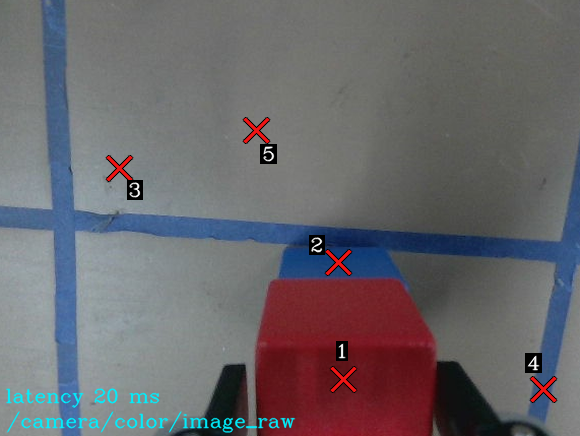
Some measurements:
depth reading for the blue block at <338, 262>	195 mm
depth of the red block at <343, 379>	129 mm
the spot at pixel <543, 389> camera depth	235 mm
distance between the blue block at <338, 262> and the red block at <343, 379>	71 mm
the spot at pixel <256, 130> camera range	211 mm
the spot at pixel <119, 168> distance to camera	216 mm
